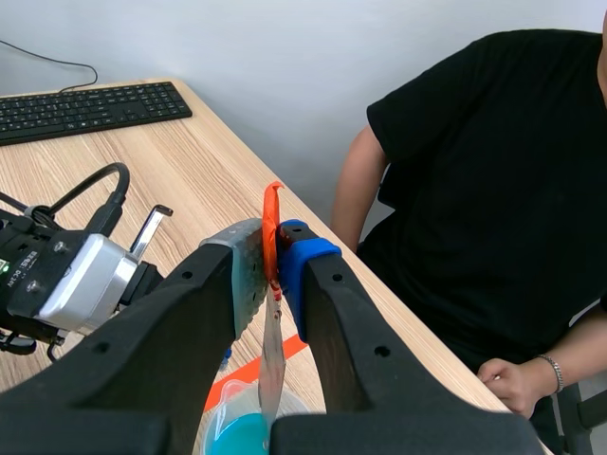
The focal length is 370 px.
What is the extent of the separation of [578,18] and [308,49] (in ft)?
1.65

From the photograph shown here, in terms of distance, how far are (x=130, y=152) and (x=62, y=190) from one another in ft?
0.42

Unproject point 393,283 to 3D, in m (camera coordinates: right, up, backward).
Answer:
(0.162, -0.113, -0.719)

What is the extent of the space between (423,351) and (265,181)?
14.36 inches

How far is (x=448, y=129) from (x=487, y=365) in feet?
1.28

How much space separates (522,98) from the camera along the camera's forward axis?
0.53m

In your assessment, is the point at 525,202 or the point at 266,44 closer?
the point at 525,202

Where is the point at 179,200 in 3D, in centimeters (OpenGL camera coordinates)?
(-19.8, 3.9, -56.7)

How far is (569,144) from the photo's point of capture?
502 millimetres

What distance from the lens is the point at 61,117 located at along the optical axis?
623 mm

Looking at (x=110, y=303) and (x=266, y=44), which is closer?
(x=110, y=303)

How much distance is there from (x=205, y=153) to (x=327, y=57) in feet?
1.07

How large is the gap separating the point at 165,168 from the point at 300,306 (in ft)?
1.86

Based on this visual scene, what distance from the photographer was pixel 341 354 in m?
0.07

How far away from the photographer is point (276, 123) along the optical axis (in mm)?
872

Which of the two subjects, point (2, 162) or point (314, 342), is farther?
point (2, 162)

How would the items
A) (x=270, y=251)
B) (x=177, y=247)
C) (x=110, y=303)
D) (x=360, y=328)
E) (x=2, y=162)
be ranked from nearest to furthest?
1. (x=360, y=328)
2. (x=270, y=251)
3. (x=110, y=303)
4. (x=177, y=247)
5. (x=2, y=162)

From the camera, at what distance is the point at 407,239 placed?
2.292ft

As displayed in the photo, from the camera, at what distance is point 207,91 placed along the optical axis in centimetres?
83.0

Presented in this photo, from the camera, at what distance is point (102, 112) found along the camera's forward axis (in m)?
0.66

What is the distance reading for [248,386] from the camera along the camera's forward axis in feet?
1.30

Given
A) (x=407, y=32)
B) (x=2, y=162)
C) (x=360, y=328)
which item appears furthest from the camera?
(x=407, y=32)

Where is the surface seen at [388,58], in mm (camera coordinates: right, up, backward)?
(161, 342, -753)
